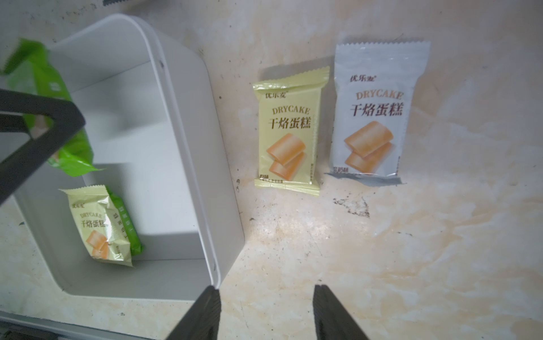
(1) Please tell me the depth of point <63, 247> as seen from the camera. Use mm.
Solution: 190 mm
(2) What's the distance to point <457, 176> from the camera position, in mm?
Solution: 133 mm
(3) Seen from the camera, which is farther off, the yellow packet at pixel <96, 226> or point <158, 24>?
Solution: the yellow packet at pixel <96, 226>
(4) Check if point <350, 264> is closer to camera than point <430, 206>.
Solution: no
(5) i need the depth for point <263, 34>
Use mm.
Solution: 142 mm
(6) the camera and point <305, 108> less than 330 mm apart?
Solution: yes
